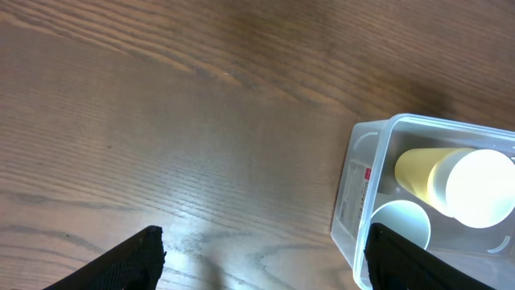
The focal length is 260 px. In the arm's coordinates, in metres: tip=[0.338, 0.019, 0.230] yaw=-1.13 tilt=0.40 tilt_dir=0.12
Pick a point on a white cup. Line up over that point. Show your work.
White cup: pixel (401, 214)
Going straight down, the gripper lands at: (233, 156)
Gap right in the picture ≈ 0.180 m
Gap up in the picture ≈ -0.055 m
Picture right, in the arm's axes = (cos(yaw), sin(yaw)) = (cos(-1.13), sin(-1.13)) = (0.427, -0.904)
Picture up, in the arm's axes = (-sin(yaw), cos(yaw)) = (0.904, 0.427)
Move = gap right × picture right + gap up × picture up = 0.180 × (0.427, -0.904) + (-0.055) × (0.904, 0.427) = (0.027, -0.186) m
New position = tip + move = (0.338, 0.019) + (0.027, -0.186) = (0.365, -0.167) m
Length of the move = √(0.027² + (-0.186)²) = 0.188 m
Already lined up (within 0.02 m)? 0.188 ≥ 0.02, so no
